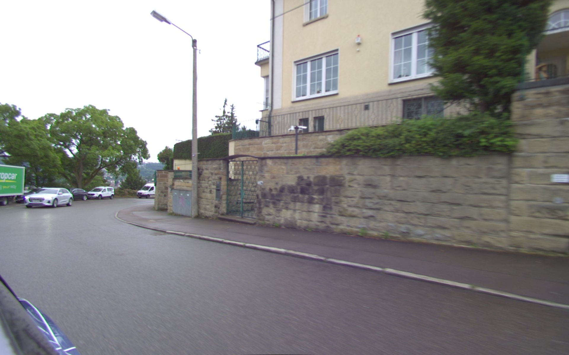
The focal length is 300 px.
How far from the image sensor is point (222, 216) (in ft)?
39.3

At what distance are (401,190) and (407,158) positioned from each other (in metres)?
0.78

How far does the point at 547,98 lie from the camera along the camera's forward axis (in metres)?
5.58

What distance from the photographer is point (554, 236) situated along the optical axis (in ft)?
18.2

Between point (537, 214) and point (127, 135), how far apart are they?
50106 mm

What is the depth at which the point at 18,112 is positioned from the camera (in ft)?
100

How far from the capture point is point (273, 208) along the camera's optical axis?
33.3 feet

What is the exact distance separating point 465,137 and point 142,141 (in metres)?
52.5

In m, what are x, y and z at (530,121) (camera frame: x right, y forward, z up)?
(4.87, 5.75, 1.05)

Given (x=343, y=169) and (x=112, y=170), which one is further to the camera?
(x=112, y=170)

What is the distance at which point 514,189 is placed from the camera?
5.94 m

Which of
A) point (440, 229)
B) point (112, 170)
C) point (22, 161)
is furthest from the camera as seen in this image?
point (112, 170)

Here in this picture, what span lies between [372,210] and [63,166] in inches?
1777

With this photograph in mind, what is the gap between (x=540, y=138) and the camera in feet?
18.7

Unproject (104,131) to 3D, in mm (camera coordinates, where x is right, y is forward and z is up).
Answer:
(-25860, 43570, 6435)

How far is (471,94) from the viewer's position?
6.67m

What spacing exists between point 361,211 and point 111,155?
42.1 metres

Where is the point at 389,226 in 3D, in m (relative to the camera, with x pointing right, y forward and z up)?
(2.80, 7.57, -1.25)

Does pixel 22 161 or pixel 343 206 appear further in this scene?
pixel 22 161

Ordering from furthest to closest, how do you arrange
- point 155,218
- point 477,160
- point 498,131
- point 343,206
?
point 155,218 → point 343,206 → point 477,160 → point 498,131

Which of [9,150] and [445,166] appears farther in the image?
[9,150]

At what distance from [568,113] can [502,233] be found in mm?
2476

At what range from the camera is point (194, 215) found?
43.8ft
